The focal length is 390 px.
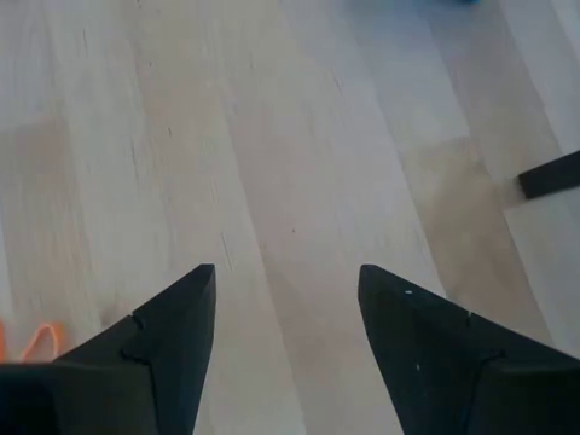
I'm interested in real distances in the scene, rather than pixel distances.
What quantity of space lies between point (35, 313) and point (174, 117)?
0.448ft

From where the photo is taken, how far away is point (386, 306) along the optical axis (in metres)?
0.09

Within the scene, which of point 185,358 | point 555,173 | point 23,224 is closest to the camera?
point 185,358

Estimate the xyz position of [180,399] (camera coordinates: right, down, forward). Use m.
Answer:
(-0.020, 0.034, 0.071)

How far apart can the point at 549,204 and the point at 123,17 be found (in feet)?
0.93

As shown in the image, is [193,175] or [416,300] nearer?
[416,300]

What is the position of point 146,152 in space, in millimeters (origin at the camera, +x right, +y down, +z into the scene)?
(-85, -38, 226)

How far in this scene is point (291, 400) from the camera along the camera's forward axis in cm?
20.7

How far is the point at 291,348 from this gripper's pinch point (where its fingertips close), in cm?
11.5

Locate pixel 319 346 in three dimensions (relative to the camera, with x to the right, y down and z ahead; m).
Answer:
(0.015, 0.069, 0.213)

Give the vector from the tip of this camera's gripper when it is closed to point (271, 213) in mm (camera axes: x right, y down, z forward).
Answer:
(-12, -20, 116)

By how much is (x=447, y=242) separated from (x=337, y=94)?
10.8cm

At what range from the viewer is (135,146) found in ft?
0.74

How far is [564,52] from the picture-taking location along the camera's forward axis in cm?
25.8

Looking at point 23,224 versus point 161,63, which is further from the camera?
point 161,63

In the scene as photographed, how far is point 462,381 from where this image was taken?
0.07 metres

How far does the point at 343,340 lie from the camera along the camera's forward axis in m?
0.21

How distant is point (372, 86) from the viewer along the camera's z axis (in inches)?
9.65

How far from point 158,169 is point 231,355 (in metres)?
0.11

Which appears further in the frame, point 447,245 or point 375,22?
point 375,22

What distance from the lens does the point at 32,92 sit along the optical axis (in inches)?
8.98

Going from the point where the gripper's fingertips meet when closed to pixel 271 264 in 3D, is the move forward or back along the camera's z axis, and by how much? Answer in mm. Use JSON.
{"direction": "forward", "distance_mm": 110}

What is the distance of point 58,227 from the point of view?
21.4 centimetres

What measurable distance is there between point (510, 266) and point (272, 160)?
147 millimetres

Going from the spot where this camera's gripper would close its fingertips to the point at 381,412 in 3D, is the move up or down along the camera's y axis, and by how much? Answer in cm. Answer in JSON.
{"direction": "down", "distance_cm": 8.4}

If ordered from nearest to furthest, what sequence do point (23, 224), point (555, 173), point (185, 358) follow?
point (185, 358) → point (23, 224) → point (555, 173)

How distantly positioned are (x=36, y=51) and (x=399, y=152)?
235mm
